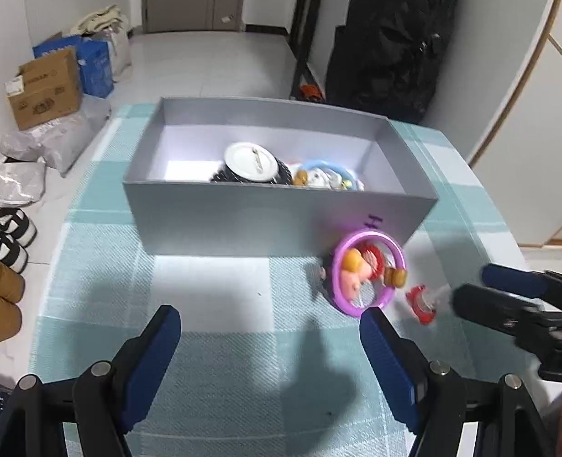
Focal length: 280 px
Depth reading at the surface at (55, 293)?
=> Approx. 0.133 m
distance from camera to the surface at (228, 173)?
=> Approx. 0.201 m
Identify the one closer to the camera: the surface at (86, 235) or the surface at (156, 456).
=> The surface at (156, 456)
